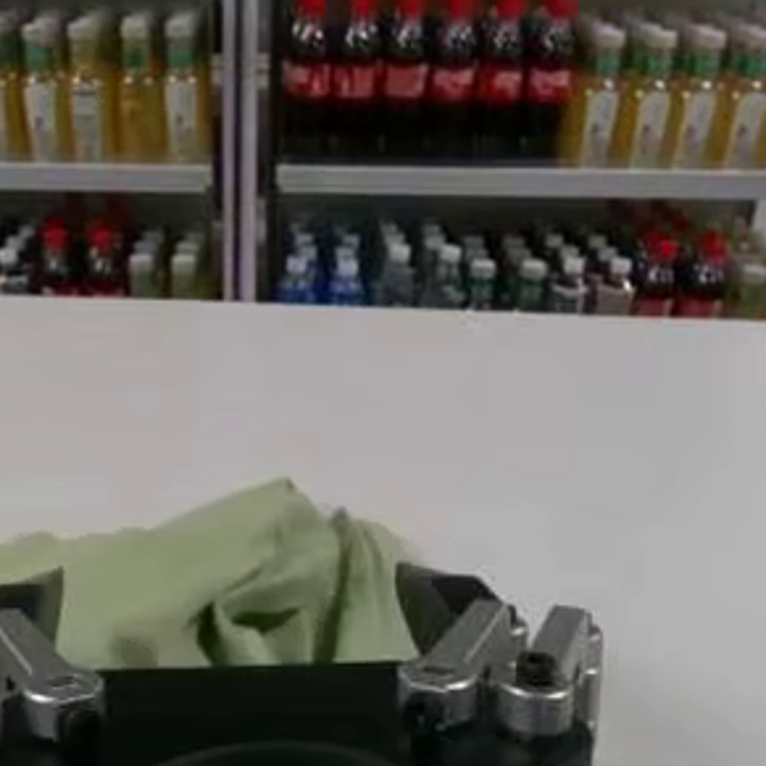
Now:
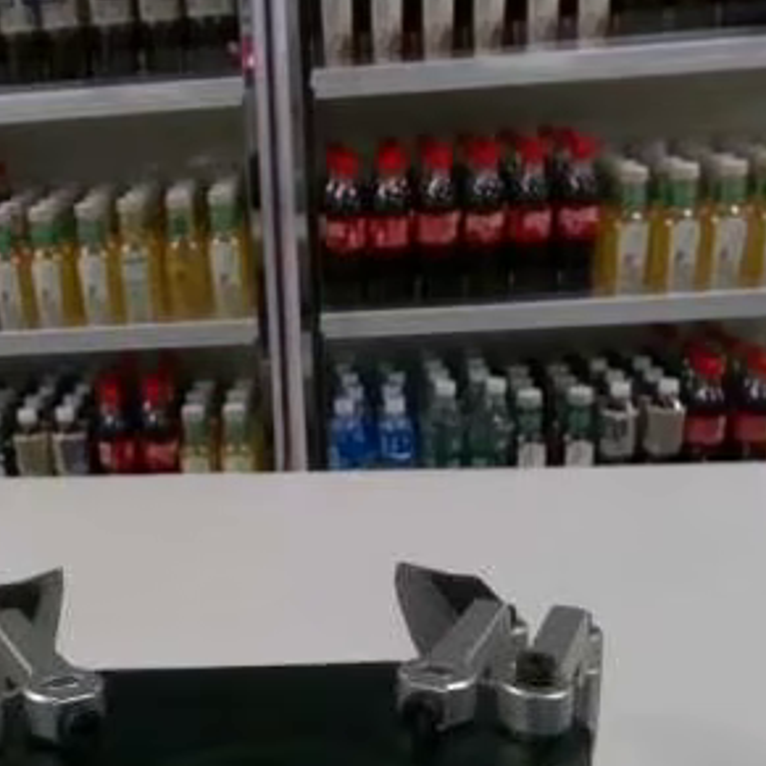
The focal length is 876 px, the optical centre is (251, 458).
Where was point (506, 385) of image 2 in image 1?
[461, 254]
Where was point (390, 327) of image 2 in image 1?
[350, 185]
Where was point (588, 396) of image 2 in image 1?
[541, 270]
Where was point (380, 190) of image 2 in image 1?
[348, 35]
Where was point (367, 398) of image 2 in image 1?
[320, 259]
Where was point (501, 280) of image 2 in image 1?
[465, 142]
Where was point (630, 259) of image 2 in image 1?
[597, 129]
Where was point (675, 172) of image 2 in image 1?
[652, 39]
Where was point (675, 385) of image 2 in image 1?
[627, 265]
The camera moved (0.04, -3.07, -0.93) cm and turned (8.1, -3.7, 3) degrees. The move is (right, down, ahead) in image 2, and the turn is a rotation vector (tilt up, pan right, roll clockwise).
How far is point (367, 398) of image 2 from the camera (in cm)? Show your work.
Match in image 1: (320, 259)
Lens distortion: small
Corrected for the turn = (320, 259) rotated by (-8.1, 3.7, -3) degrees = (368, 380)
Shift in y = 380 - 398 = -18 px
Pixels from centre = 380 - 458 = -78 px
Depth = (focal length * move down - pixels from centre * move ahead) / shift = (876 * (-3.07) - (-78) * (-0.93)) / (-18) = (-2689.32 - 72.54) / (-18) = -2761.86 / (-18) = 153.4 cm
